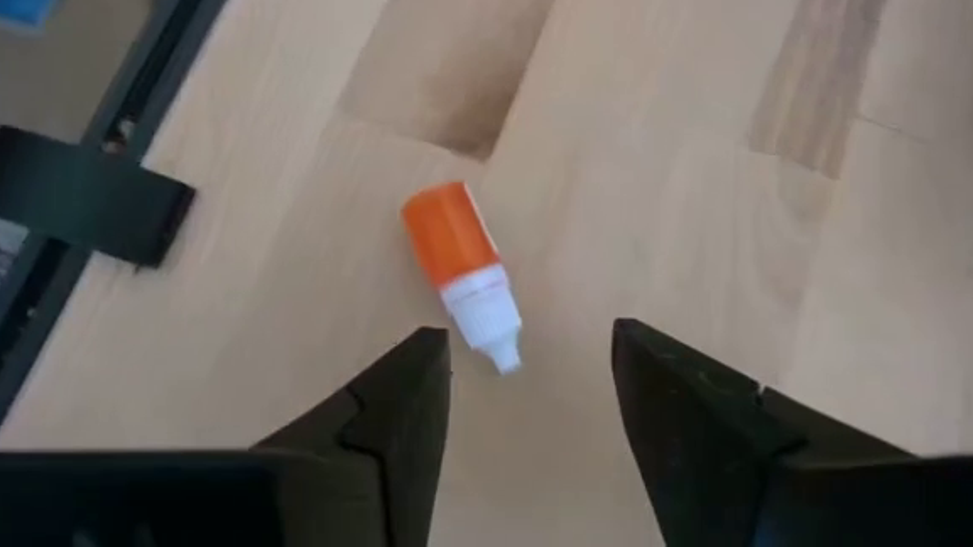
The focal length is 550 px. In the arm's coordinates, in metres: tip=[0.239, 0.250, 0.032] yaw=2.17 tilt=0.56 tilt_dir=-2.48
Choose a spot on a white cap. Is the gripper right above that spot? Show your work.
White cap: pixel (475, 296)
Where the gripper would land: (526, 343)
Error right in the picture ≈ -0.014 m
Error up in the picture ≈ 0.012 m
Picture right, in the arm's axes = (cos(yaw), sin(yaw)) = (cos(2.17), sin(2.17)) = (-0.564, 0.826)
Picture up, in the arm's axes = (-sin(yaw), cos(yaw)) = (-0.826, -0.564)
Move = error right * picture right + error up * picture up = -0.014 * (-0.564, 0.826) + 0.012 * (-0.826, -0.564) = (-0.002, -0.018) m
Target = tip + move = (0.239, 0.250) + (-0.002, -0.018) = (0.237, 0.232) m
Distance to move = sqrt((-0.002)^2 + (-0.018)^2) = 0.018 m
Lined up (within 0.02 m)? 0.018 < 0.02, so yes
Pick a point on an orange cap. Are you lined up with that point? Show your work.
Orange cap: pixel (446, 227)
Where the gripper would land: (526, 343)
Error right in the picture ≈ -0.020 m
Error up in the picture ≈ 0.029 m
Picture right, in the arm's axes = (cos(yaw), sin(yaw)) = (cos(2.17), sin(2.17)) = (-0.564, 0.826)
Picture up, in the arm's axes = (-sin(yaw), cos(yaw)) = (-0.826, -0.564)
Move = error right * picture right + error up * picture up = -0.020 * (-0.564, 0.826) + 0.029 * (-0.826, -0.564) = (-0.013, -0.033) m
Target = tip + move = (0.239, 0.250) + (-0.013, -0.033) = (0.226, 0.217) m
Distance to move = sqrt((-0.013)^2 + (-0.033)^2) = 0.035 m
Lined up (within 0.02 m)? 0.035 >= 0.02, so no
